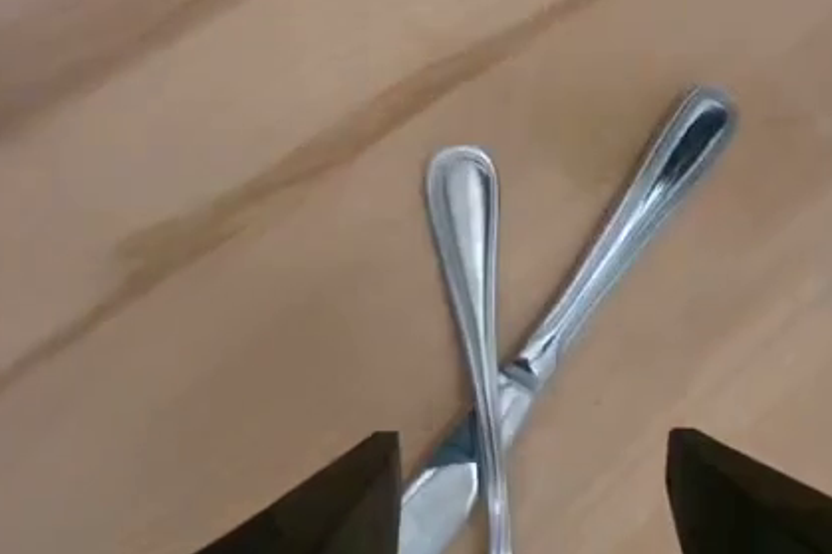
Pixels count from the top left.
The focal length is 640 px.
<question>side-to-side offset of the slim shiny metal utensil at (439, 495) from fingertips
Give it in millimeters.</question>
<answer>left: 18mm</answer>
<question>What's the spacing between the jaw tips and the silver handle at (692, 138) in millimeters?</question>
<answer>135mm</answer>
<question>Does the robot need to move its hand up or down, as its camera sees things, to point at the slim shiny metal utensil at (439, 495)?</question>
<answer>down</answer>
